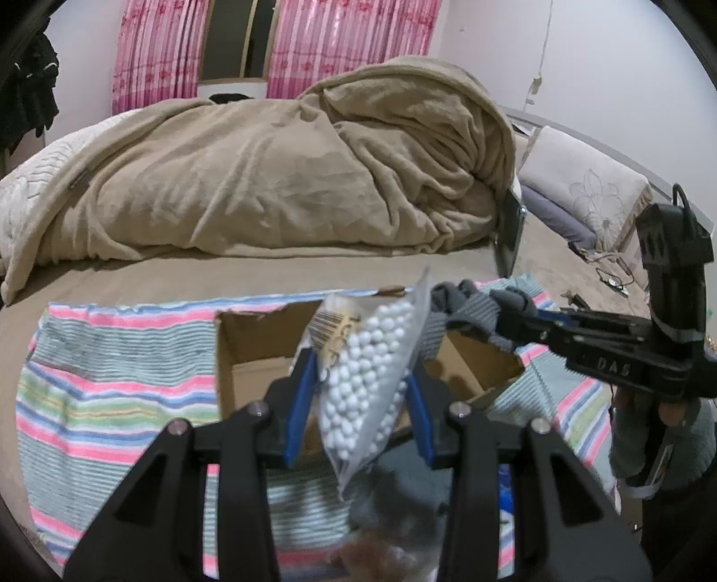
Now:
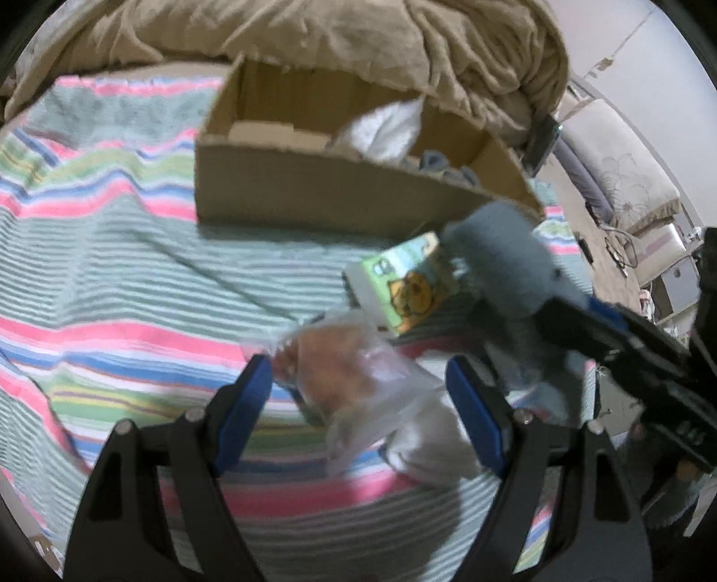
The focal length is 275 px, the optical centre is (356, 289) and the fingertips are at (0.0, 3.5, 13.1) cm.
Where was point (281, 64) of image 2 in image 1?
[254, 314]
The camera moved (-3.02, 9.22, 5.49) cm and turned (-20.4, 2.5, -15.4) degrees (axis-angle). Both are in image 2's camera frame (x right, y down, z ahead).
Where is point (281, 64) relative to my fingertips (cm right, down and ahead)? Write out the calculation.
Match in image 1: (254, 314)
Lens distortion: too large to triangulate
Estimated depth ~ 15.2 cm
Right of the camera ~ -5.7 cm
Down from the camera ~ -17.3 cm
Offset = (right, down, depth) - fingertips = (-5.7, -17.3, 15.2) - (0.0, 3.5, 13.1) = (-5.7, -20.8, 2.1) cm
Would the fingertips close on that exact spot? no
